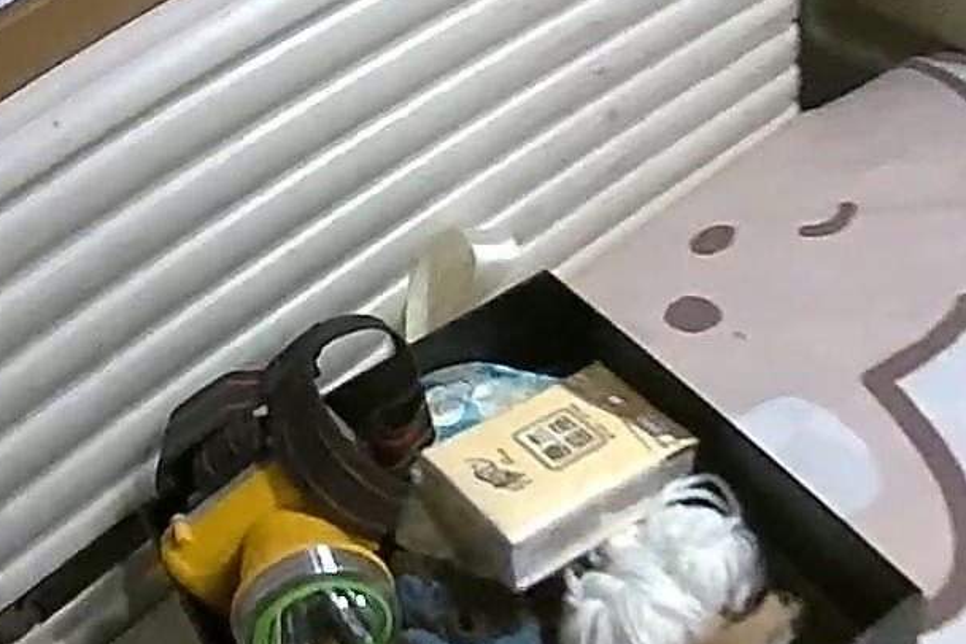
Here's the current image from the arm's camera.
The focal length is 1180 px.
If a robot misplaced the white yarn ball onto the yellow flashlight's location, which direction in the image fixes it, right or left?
Right.

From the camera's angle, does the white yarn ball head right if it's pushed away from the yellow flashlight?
Yes.

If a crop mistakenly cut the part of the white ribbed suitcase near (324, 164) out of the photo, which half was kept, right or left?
Right.

